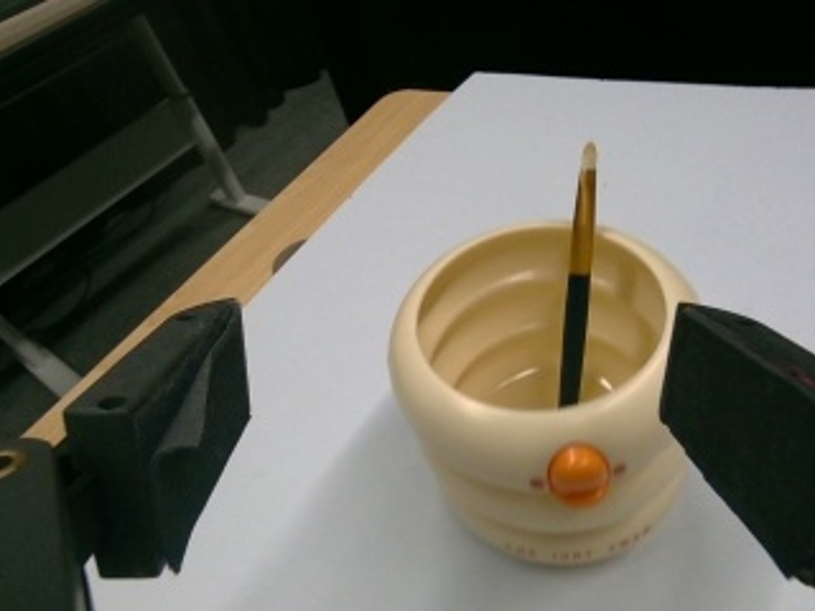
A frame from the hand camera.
### Hey, the place where the thin brush at [581, 268] is: how would the small orange knob at [579, 472] have to move to get there, in the camera's left/right, up/down and forward/back?
a) right: 1.4 cm, down: 5.7 cm and forward: 4.0 cm
b) right: 1.4 cm, up: 5.7 cm and forward: 4.0 cm
b

### Is the small orange knob at [579, 472] slimmer than 4 cm?
a) Yes
b) No
a

